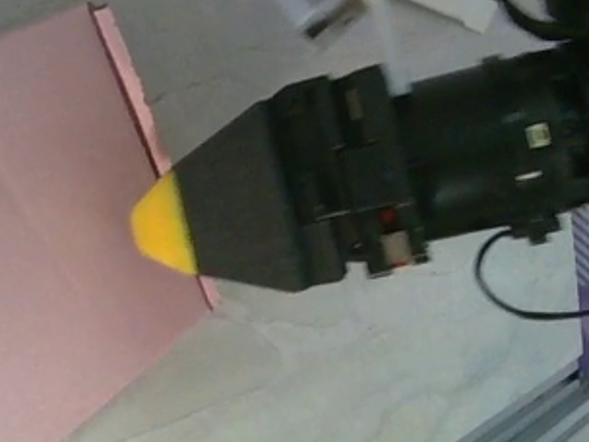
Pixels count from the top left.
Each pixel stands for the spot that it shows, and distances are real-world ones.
how far the spot at (233, 78) from the spot at (531, 413)
approximately 39.2 cm
From this vantage point, how far off is the spot at (161, 8)?
approximately 33.9 cm
Range to the spot at (531, 413)?
approximately 61.3 cm
how far away is the spot at (471, 243) from the camera in this shot
approximately 54.4 cm
How far is the spot at (258, 251) to the spot at (93, 251)?
approximately 6.7 cm
